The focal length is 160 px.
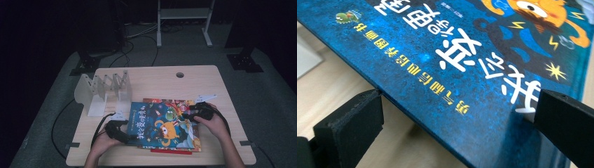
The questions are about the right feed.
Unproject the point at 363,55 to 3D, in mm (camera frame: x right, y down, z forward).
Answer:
(-49, -17, 95)

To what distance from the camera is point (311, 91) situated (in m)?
0.123

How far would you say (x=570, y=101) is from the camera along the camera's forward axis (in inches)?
2.85

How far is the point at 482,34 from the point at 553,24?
103 mm

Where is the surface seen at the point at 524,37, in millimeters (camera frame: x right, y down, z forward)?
(77, -46, 154)

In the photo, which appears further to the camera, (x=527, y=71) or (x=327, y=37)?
(x=527, y=71)

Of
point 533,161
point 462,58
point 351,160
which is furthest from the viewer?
point 462,58

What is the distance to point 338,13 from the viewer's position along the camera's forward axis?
0.110 metres

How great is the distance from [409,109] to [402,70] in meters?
0.026

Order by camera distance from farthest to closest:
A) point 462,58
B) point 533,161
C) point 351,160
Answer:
point 462,58
point 533,161
point 351,160

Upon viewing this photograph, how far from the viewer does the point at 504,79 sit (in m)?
0.109

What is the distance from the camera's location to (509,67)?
11.8cm

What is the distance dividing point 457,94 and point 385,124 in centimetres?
6.7

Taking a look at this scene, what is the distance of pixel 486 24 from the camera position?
0.151m

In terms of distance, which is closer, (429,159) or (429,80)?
(429,80)

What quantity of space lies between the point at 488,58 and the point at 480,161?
72 millimetres

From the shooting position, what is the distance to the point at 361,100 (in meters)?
0.070

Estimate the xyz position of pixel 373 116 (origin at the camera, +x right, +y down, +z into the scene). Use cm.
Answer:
(-3.5, 1.6, 7.6)

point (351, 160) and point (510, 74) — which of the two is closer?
point (351, 160)

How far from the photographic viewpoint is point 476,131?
0.278 ft

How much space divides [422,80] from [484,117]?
0.042m

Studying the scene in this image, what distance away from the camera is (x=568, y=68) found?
0.138m

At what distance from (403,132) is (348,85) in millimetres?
62
